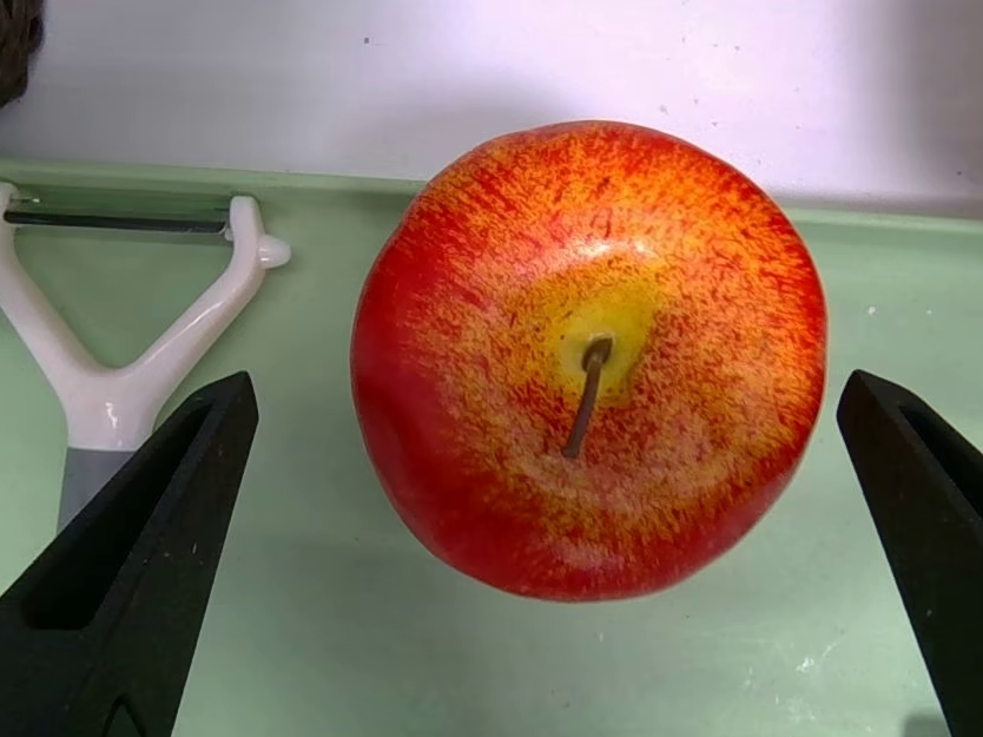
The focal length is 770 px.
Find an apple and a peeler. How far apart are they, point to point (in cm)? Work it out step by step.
Apple: at (591, 322), depth ≈ 11.5 cm
Peeler: at (113, 399), depth ≈ 17.4 cm
Gap across the image ≈ 10.0 cm
Depth gap = 17.4 - 11.5 = 5.9 cm
Straight-line distance = sqrt(gap across the image^2 + depth gap^2) = sqrt(10.0^2 + 5.9^2) = 11.6 cm
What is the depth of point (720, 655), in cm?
18.9
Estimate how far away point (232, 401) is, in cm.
11.5
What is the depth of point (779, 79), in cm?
18.7
